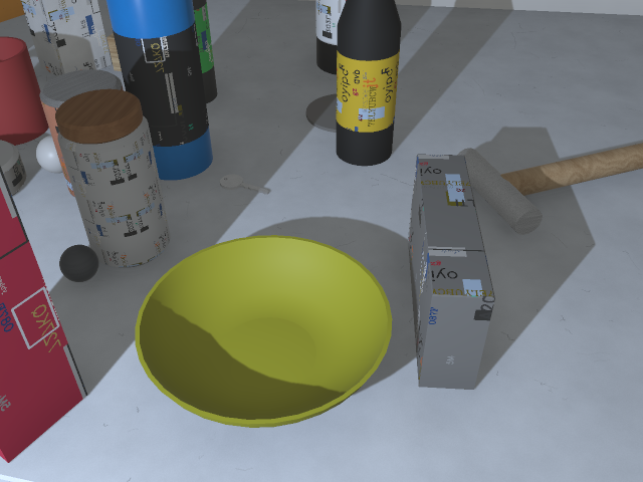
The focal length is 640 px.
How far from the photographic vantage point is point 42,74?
0.852m

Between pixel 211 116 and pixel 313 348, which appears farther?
pixel 211 116

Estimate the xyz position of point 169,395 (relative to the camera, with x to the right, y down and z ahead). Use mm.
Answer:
(-94, 95, 390)

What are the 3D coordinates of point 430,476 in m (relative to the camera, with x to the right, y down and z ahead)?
(0.067, 0.145, 0.398)

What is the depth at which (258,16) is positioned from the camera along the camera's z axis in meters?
1.006

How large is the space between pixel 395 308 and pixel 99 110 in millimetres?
274

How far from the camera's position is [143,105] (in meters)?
0.601

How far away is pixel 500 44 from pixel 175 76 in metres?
0.514

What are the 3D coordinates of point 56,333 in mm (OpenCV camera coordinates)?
(-167, 59, 397)

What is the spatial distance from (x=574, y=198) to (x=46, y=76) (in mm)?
676

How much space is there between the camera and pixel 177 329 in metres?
0.468

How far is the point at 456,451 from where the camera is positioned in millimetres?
412

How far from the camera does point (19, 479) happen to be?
39.4 cm

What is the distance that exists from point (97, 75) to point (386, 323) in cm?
36.5

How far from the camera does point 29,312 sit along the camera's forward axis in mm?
372

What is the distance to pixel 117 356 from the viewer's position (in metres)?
0.471

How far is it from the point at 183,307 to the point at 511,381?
0.799 ft

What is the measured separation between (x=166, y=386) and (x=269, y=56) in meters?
0.592

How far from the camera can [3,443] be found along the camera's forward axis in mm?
391
